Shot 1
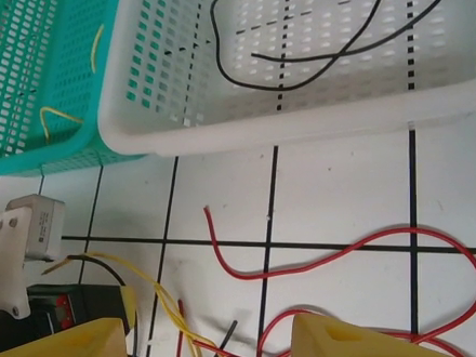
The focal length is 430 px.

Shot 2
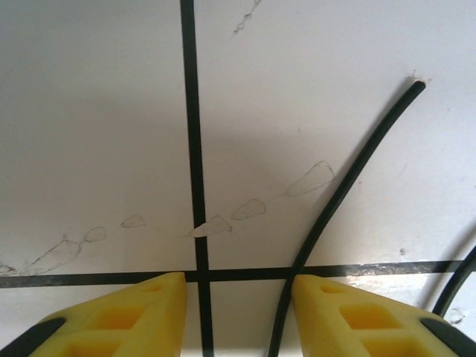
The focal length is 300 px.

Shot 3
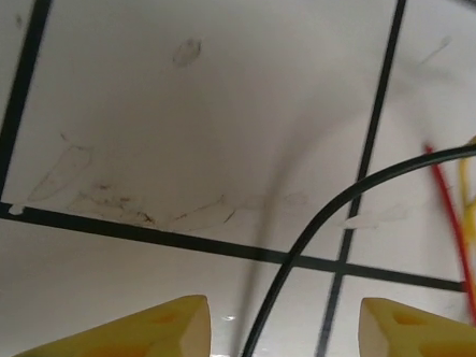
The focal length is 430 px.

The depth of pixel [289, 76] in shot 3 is 13 cm.
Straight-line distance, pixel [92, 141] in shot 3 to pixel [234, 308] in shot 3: 6 cm.
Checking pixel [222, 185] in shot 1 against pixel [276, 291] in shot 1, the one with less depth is pixel [276, 291] in shot 1.
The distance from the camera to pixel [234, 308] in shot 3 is 13 cm.
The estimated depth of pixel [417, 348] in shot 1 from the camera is 8 cm.
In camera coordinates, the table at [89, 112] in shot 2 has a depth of 9 cm.
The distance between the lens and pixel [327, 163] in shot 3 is 13 cm.
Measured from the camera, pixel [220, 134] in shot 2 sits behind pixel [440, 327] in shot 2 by 3 cm.
